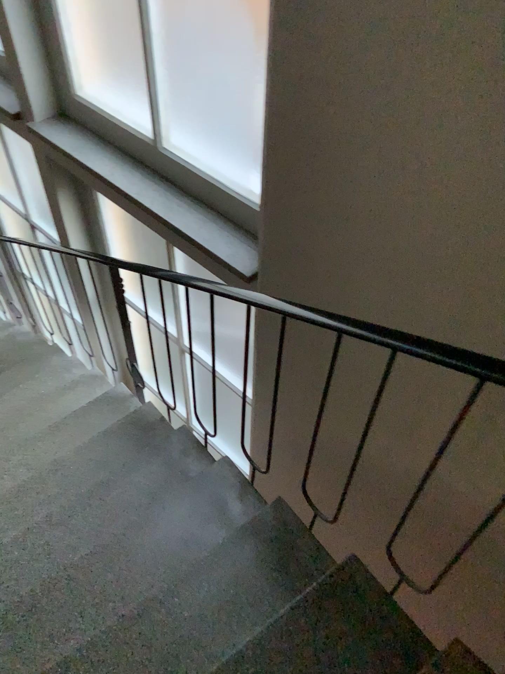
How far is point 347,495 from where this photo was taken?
2246 mm

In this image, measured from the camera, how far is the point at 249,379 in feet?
8.38

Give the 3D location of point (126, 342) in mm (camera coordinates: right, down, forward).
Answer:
(-649, 64, 2891)

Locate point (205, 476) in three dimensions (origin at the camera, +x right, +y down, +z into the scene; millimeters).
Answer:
(-177, 559, 2127)

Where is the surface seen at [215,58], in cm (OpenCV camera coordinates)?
(-12, -92, 189)

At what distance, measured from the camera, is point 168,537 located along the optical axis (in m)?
1.89

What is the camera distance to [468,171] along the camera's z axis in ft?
3.78

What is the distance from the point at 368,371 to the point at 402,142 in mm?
794

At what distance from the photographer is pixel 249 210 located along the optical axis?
214 cm

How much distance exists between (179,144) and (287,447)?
136 cm

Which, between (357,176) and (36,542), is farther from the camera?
(36,542)

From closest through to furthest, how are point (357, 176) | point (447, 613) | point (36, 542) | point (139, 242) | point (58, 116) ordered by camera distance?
point (357, 176) → point (36, 542) → point (447, 613) → point (58, 116) → point (139, 242)

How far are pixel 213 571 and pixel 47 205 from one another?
2.32 metres

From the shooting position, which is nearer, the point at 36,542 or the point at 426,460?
the point at 426,460

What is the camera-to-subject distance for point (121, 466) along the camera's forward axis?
7.77ft

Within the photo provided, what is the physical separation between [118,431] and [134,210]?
3.43 ft

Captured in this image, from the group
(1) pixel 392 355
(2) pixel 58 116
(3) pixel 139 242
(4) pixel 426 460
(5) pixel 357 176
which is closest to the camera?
(5) pixel 357 176

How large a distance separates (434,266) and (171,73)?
137cm

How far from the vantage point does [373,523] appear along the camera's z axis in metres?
2.22

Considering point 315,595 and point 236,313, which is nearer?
point 315,595

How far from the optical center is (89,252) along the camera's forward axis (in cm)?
287

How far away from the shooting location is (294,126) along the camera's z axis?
145 centimetres

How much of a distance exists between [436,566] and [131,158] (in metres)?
2.16
